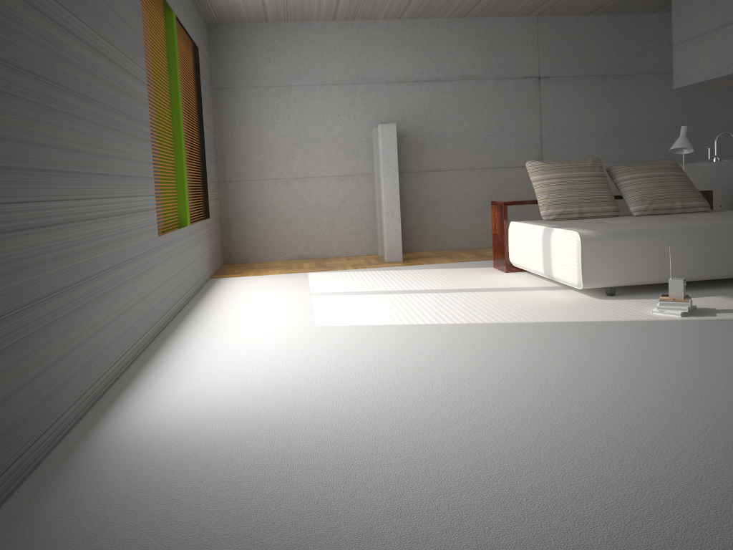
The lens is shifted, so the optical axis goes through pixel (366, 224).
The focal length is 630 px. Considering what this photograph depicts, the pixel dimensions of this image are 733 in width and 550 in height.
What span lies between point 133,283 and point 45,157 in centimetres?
139

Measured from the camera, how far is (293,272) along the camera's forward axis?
722 cm

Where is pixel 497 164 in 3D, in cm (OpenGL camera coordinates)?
(181, 83, -876)

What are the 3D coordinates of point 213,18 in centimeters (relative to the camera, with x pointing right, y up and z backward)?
(-193, 260, -801)

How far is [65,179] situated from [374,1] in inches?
221

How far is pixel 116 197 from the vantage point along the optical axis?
139 inches

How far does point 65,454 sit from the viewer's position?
241 centimetres

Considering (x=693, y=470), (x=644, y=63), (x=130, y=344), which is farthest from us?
(x=644, y=63)

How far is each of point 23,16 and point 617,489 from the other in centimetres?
266

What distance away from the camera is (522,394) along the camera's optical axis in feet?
9.22

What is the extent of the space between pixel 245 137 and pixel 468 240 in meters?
3.33

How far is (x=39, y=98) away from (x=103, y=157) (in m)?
0.83

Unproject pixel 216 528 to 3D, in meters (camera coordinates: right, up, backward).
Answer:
(-0.43, -0.87, -1.82)

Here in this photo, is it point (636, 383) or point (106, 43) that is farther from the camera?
point (106, 43)

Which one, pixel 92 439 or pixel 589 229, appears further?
pixel 589 229

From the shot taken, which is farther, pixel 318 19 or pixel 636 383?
pixel 318 19

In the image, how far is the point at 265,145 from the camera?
27.5 ft

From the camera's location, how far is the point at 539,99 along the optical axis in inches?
345

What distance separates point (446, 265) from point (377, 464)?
507cm

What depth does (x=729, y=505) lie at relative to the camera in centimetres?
180

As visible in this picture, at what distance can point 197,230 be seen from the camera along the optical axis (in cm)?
632

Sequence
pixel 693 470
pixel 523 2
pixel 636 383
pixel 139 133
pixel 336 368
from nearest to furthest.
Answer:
pixel 693 470 → pixel 636 383 → pixel 336 368 → pixel 139 133 → pixel 523 2

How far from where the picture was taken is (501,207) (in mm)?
6393
